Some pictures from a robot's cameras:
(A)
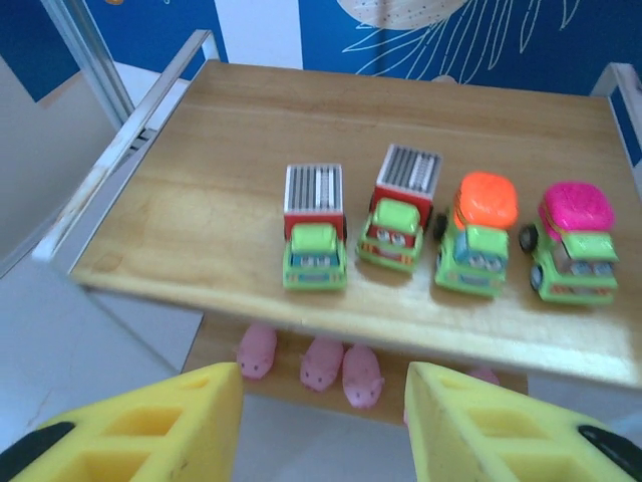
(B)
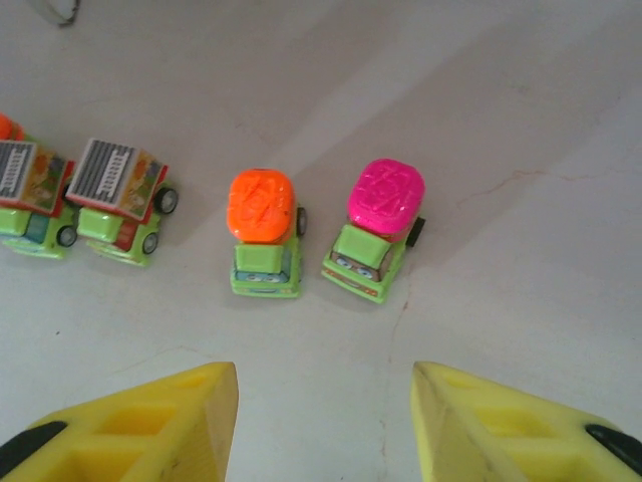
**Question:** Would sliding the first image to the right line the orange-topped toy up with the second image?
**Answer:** no

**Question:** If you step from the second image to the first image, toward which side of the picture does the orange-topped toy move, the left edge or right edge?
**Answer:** right edge

